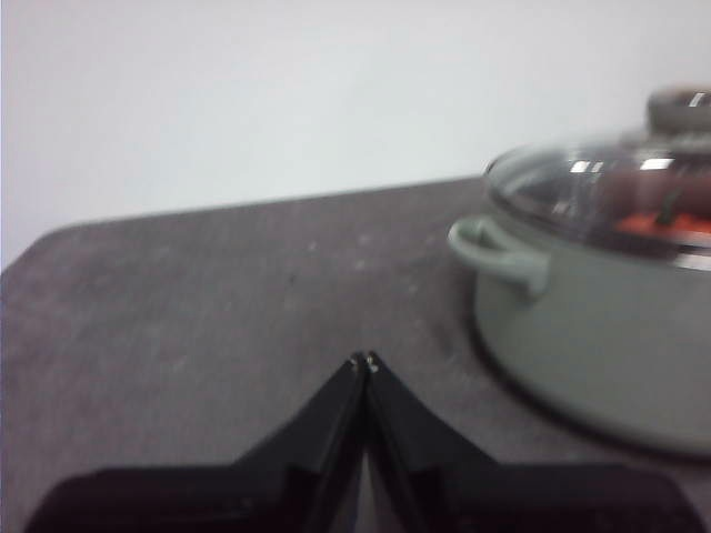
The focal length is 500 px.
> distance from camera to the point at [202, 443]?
34.2 centimetres
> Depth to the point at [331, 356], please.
41.8 centimetres
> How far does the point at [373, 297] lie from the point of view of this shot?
50.1 centimetres
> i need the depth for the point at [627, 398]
27.8 centimetres
